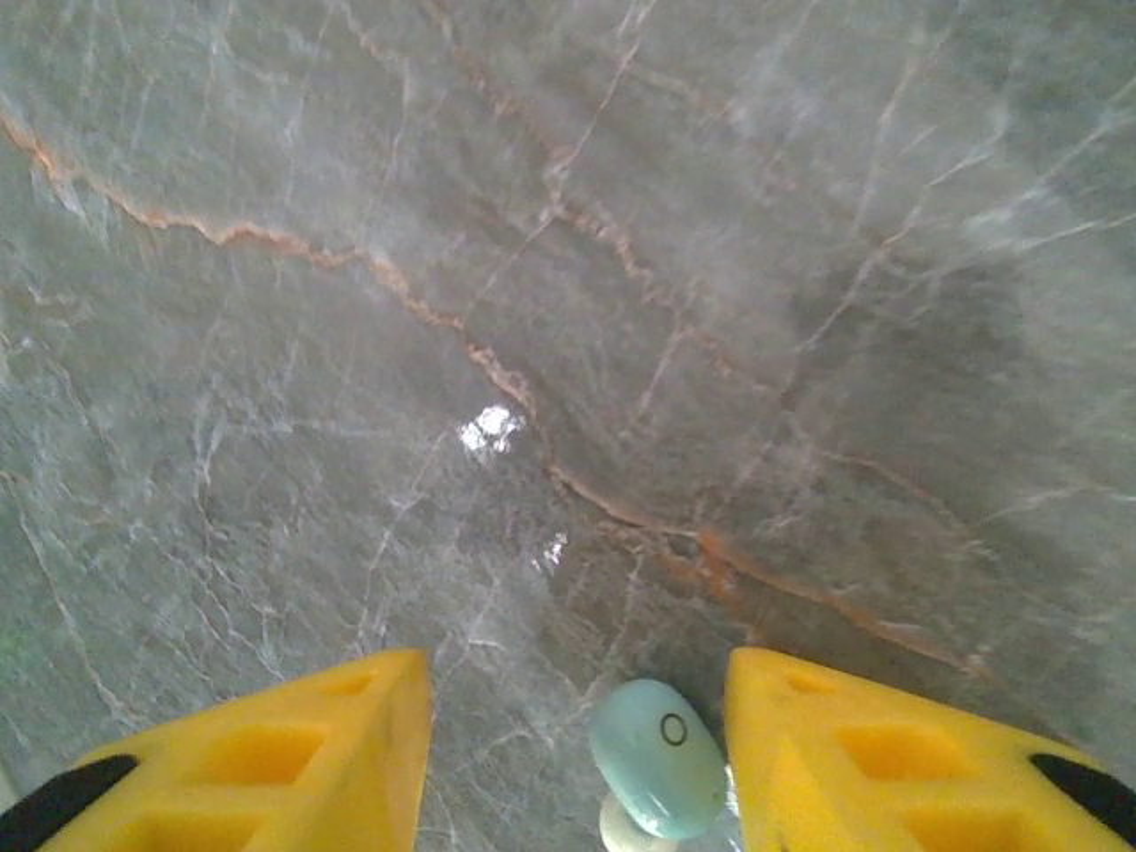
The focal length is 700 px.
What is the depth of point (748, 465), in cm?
9.6
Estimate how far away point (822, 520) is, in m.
0.093
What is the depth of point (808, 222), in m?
0.090
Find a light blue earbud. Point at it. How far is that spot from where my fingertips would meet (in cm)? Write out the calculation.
Where the fingertips would meet: pixel (578, 681), depth ≈ 9.3 cm
Light blue earbud: pixel (657, 755), depth ≈ 9.3 cm
Forward = object depth - fingertip depth = 9.3 - 9.3 = 0.0 cm
Right of the fingertips ≈ 1.1 cm
Down from the fingertips ≈ 1.0 cm
Distance = √(forward² + right² + down²) = √(0.0² + 1.1² + 1.0²) = 1.5 cm
